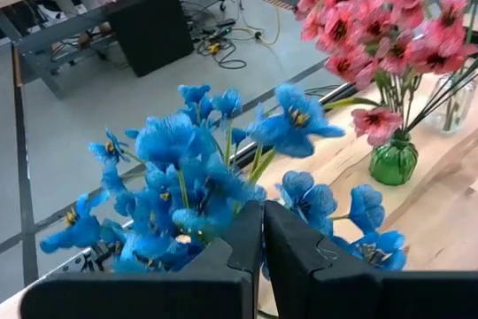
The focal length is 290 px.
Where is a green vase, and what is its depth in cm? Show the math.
Pixel: (394, 155)
Edge pixels: (373, 176), (414, 147)
Size in the image = √((414 - 373)² + (176 - 147)²) = 50 px
Actual size ≈ 7.2 cm
Depth = focal length × actual size / size in the image = 290 × 7.2 / 50 = 41.8 cm
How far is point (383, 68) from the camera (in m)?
0.19
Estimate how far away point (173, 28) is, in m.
2.47
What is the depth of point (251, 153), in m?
0.54
